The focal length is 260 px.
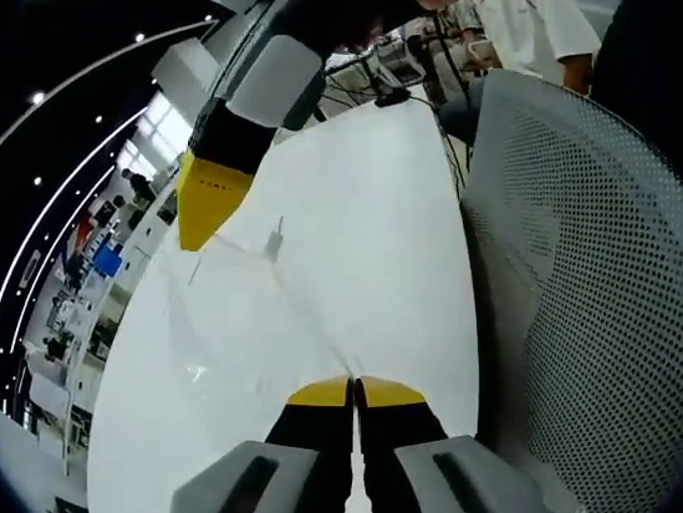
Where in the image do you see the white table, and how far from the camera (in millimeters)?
[375, 192], 389 millimeters

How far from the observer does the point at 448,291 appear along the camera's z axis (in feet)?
0.771

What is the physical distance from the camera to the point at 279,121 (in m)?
0.079

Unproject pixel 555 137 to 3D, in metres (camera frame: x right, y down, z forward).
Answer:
(0.142, -0.080, 0.119)

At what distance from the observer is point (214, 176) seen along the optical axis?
3.44 inches

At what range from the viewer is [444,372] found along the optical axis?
0.192 m

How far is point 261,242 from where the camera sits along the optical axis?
1.560 feet

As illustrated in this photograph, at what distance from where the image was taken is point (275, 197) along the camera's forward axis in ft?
1.863

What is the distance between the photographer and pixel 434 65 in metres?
1.478

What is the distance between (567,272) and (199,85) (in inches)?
197.46

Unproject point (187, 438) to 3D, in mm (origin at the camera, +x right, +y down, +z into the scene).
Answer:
(-235, 272, 273)

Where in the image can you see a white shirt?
[536, 11]

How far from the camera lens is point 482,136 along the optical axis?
0.709ft

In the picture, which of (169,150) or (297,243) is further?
(169,150)

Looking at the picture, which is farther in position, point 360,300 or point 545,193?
point 360,300

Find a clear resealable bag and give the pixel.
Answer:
(271, 313)

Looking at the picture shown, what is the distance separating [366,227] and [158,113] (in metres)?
6.170

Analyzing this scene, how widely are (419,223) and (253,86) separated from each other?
0.269m

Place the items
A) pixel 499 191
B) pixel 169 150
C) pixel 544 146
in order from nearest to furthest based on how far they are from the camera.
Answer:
pixel 544 146 → pixel 499 191 → pixel 169 150

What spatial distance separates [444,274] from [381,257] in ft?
0.269
